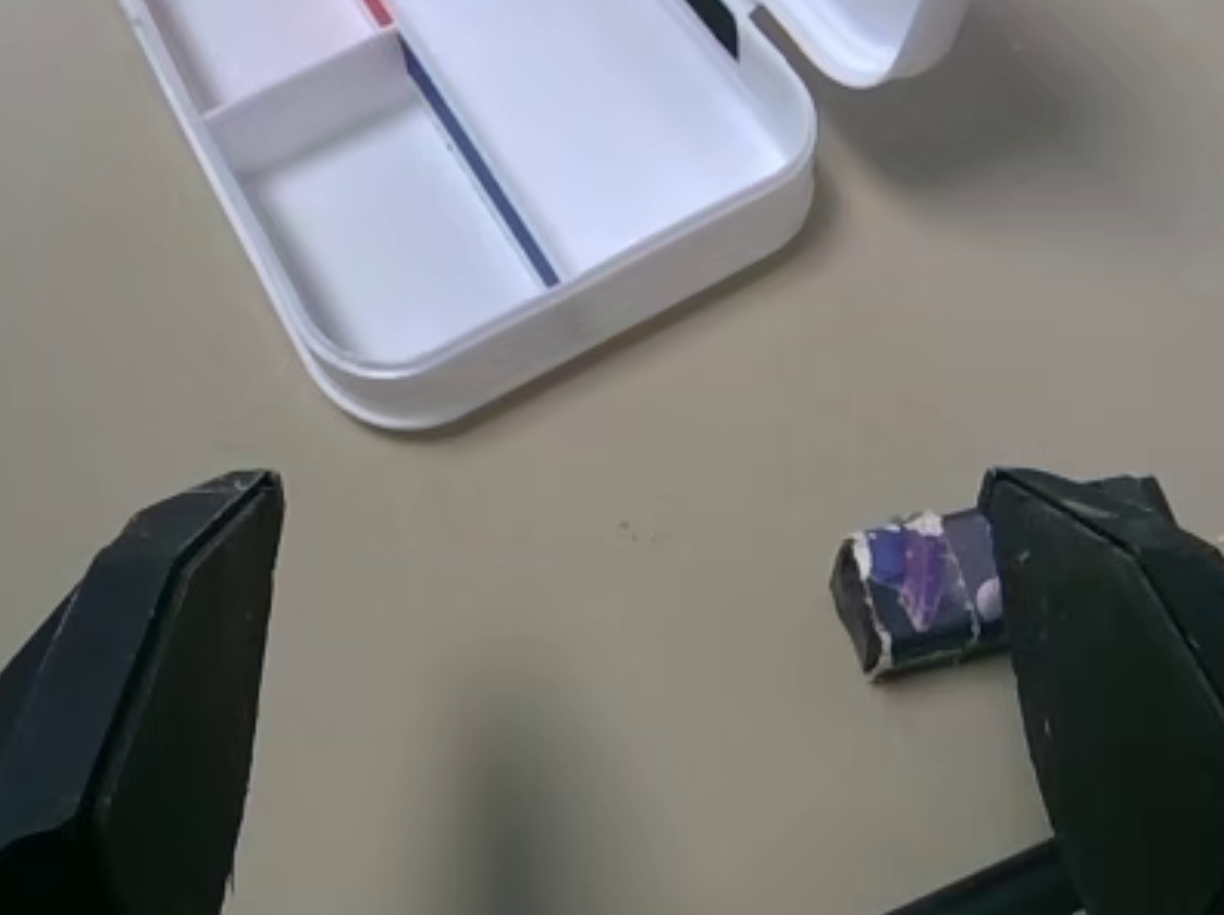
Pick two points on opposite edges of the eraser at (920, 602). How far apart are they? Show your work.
Real size ≈ 1.9 cm
Edge pixels: (902, 520), (936, 668)
Apparent size = sqrt((936 - 902)^2 + (668 - 520)^2) = 152 px
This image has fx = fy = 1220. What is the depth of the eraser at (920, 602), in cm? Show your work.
Distance = focal length * real size / apparent size = 1220 * 1.9 / 152 = 15.2 cm
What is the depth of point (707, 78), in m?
0.20
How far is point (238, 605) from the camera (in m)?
0.11
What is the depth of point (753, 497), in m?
0.17
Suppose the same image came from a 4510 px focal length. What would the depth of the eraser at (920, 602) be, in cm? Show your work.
Distance = focal length * real size / apparent size = 4510 * 1.9 / 152 = 56.4 cm
